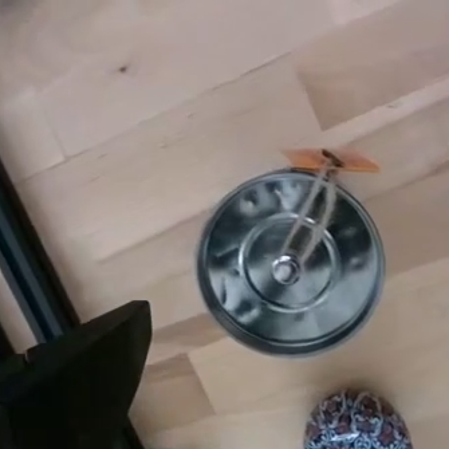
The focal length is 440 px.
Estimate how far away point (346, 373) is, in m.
0.274
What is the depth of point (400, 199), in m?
0.251
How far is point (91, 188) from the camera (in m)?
0.270
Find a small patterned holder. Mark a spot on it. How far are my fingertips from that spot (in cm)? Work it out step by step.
Where the fingertips would meet: at (305, 321), depth ≈ 11.0 cm
Small patterned holder: at (359, 433), depth ≈ 23.8 cm
Ahead = object depth - fingertip depth = 23.8 - 11.0 = 12.8 cm
Right of the fingertips ≈ 4.2 cm
Down from the fingertips ≈ 8.4 cm
Distance = √(ahead² + right² + down²) = √(12.8² + 4.2² + 8.4²) = 15.9 cm
